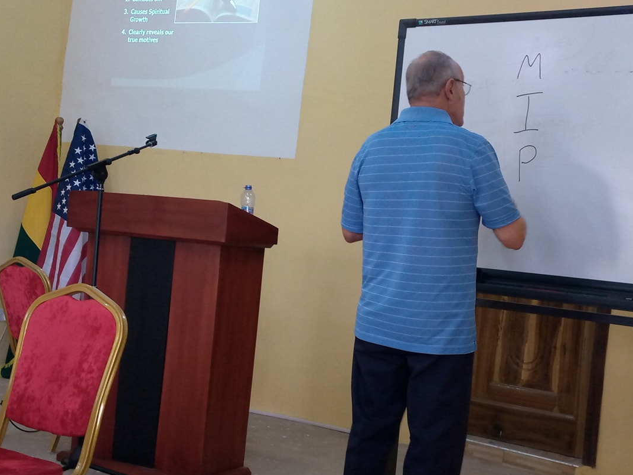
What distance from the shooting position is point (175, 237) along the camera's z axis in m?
3.40

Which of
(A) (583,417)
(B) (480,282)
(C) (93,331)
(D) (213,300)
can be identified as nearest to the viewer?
(C) (93,331)

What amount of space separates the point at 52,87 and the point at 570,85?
3.94 metres

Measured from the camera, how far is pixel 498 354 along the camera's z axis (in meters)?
4.22

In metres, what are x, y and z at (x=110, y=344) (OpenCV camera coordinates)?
(-0.51, 0.26, 2.13)

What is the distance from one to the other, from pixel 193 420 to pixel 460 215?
59.5 inches

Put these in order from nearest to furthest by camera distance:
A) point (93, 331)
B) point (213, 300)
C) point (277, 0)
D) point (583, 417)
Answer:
point (93, 331) → point (213, 300) → point (583, 417) → point (277, 0)

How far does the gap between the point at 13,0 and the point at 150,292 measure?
9.30ft

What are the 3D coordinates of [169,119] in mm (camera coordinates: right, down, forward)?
(-886, -713, 5258)

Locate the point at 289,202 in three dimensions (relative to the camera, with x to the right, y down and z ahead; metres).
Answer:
(-0.15, -0.20, 4.81)

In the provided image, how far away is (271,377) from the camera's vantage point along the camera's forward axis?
15.9 feet

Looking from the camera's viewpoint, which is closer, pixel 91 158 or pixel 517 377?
pixel 517 377

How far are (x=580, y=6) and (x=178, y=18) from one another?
8.00 ft

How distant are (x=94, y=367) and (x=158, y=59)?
139 inches

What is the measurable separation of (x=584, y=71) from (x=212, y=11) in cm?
291

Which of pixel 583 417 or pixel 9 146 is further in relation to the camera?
pixel 9 146

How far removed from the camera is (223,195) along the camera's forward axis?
5.04 meters

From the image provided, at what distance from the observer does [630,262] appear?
8.55 feet

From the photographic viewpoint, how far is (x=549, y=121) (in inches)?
110

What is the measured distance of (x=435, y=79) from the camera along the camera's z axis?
2.48 m

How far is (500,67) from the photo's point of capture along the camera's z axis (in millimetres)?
2918

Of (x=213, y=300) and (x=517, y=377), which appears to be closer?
(x=213, y=300)

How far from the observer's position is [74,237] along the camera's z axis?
5.00 m
